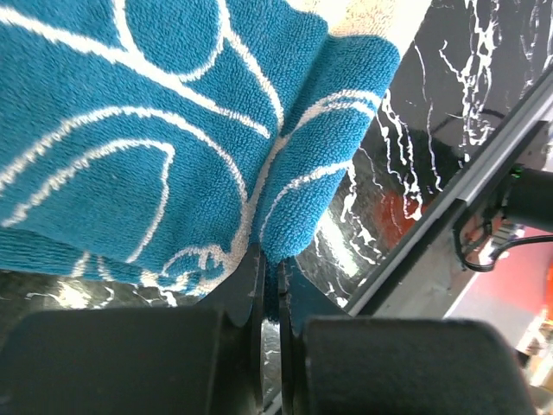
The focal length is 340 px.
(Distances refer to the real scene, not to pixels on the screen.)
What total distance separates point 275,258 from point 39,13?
113 mm

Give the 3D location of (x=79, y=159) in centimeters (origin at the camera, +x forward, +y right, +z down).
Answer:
(12.5, -7.5, -1.9)

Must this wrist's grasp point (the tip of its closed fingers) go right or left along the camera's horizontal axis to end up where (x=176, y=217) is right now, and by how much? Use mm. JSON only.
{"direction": "left", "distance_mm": 44}

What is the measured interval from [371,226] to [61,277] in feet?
0.681

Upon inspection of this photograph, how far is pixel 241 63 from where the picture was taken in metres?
0.149

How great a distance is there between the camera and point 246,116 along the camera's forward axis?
156 millimetres

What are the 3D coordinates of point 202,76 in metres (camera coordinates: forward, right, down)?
(0.143, -0.032, -0.057)

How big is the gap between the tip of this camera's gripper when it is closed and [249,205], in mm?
29

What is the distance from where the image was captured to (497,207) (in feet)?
1.216

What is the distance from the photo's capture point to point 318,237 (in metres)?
0.233

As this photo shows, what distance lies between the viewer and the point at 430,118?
27.1 cm

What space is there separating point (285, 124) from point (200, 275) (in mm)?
83

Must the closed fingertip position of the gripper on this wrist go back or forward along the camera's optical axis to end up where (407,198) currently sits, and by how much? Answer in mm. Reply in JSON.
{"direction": "forward", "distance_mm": 135}

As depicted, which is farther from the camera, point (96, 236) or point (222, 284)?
point (96, 236)

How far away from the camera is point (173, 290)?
0.544 ft

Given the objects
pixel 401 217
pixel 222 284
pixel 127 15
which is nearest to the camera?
pixel 222 284

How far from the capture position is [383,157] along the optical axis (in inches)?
9.84

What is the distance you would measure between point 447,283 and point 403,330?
0.389 m

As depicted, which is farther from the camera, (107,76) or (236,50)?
(236,50)

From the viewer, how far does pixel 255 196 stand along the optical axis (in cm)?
16.4

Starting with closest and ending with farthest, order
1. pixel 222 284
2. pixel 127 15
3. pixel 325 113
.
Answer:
pixel 222 284
pixel 127 15
pixel 325 113

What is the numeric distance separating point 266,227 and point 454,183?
10.51 inches

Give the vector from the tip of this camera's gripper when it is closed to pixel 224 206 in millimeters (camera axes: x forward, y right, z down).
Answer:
(10, -23, -21)

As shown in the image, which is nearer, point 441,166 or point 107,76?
point 107,76

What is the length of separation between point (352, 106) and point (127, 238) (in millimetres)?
112

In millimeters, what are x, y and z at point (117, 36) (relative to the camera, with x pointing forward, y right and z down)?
(122, -59, -64)

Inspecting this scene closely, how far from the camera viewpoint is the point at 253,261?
118 mm
